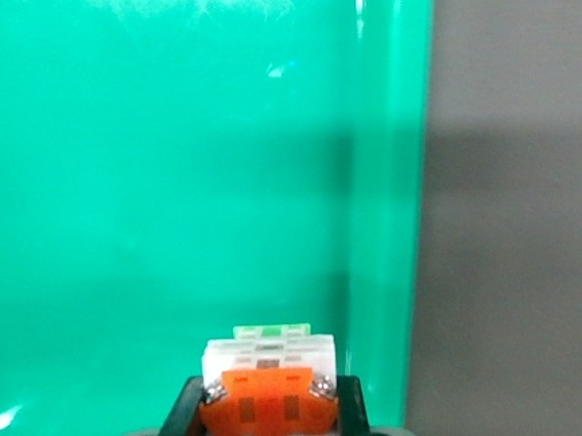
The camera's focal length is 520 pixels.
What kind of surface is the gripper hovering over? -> It is over a smooth, shiny tray-like surface with a raised edge, next to a plain grey area.
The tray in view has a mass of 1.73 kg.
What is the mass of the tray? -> The tray has a mass of 1.73 kg.
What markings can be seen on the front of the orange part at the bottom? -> Small darker rectangles
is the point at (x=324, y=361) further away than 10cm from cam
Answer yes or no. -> yes
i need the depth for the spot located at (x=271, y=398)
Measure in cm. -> about 13.6cm
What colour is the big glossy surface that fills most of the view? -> It is a bright green, leaning towards teal.
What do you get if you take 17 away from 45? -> Taking 17 away from 45 leaves 28.
